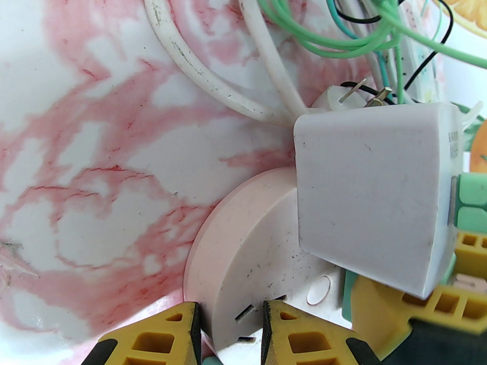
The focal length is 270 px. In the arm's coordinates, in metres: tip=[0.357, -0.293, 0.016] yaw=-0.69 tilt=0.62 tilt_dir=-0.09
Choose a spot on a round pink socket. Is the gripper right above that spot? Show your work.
Round pink socket: at (252, 245)
Where the gripper would land: (213, 303)
Offset right in the picture ≈ 0.009 m
Offset up in the picture ≈ 0.025 m
Picture right, in the arm's axes = (cos(yaw), sin(yaw)) = (cos(-0.69), sin(-0.69)) = (0.771, -0.637)
Picture up, in the arm's axes = (-sin(yaw), cos(yaw)) = (0.637, 0.771)
Move = offset right × picture right + offset up × picture up = 0.009 × (0.771, -0.637) + 0.025 × (0.637, 0.771) = (0.023, 0.014) m
Target = tip + move = (0.357, -0.293) + (0.023, 0.014) = (0.380, -0.279) m
Length of the move = √(0.023² + 0.014²) = 0.027 m
Lined up (within 0.02 m)? 0.027 ≥ 0.02, so no
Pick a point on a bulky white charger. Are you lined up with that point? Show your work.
Bulky white charger: at (365, 196)
Where the gripper would land: (213, 303)
Offset right in the picture ≈ 0.019 m
Offset up in the picture ≈ 0.046 m
Picture right, in the arm's axes = (cos(yaw), sin(yaw)) = (cos(-0.69), sin(-0.69)) = (0.771, -0.637)
Picture up, in the arm's axes = (-sin(yaw), cos(yaw)) = (0.637, 0.771)
Move = offset right × picture right + offset up × picture up = 0.019 × (0.771, -0.637) + 0.046 × (0.637, 0.771) = (0.044, 0.023) m
Target = tip + move = (0.357, -0.293) + (0.044, 0.023) = (0.401, -0.270) m
Length of the move = √(0.044² + 0.023²) = 0.050 m
Lined up (within 0.02 m)? 0.050 ≥ 0.02, so no
